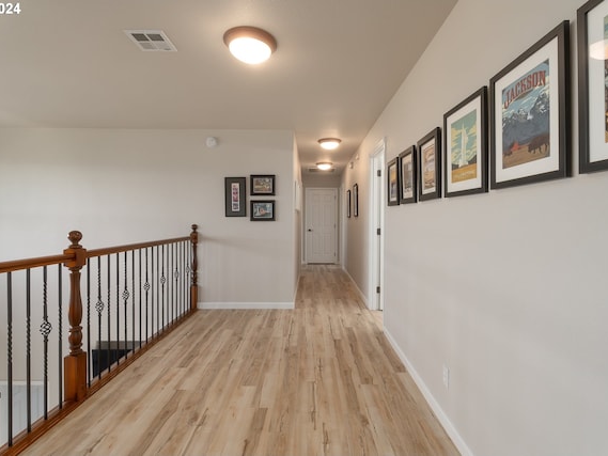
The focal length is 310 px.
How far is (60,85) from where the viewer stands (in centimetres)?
297

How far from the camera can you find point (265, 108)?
346 centimetres

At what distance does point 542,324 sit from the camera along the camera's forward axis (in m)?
1.05

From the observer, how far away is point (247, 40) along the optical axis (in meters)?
2.04

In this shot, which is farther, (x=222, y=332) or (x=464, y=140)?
(x=222, y=332)

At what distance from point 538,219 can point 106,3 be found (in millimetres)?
2471

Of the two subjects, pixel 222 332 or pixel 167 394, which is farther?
pixel 222 332

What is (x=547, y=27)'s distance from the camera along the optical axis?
3.37 ft

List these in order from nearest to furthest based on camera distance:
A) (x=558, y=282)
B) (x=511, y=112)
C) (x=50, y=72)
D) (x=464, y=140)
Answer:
(x=558, y=282) → (x=511, y=112) → (x=464, y=140) → (x=50, y=72)

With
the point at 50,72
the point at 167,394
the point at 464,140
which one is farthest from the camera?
the point at 50,72

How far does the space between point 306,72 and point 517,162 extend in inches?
76.5

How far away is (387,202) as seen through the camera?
3333mm

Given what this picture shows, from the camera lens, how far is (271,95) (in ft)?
10.2

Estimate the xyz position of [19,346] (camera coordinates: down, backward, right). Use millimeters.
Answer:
(1586, -4299, -3793)

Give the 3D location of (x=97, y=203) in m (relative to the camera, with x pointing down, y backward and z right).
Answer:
(-0.33, -4.34, -2.80)

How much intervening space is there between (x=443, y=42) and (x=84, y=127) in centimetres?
447

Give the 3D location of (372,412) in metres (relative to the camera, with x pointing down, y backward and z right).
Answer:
(1.14, -1.91, 0.42)

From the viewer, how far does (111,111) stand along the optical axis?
11.9ft

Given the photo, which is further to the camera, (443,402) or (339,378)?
(339,378)

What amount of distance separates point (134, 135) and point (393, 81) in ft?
11.4

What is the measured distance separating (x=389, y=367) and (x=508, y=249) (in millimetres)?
1658

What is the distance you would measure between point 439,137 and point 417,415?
5.68 feet

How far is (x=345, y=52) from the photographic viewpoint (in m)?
2.29
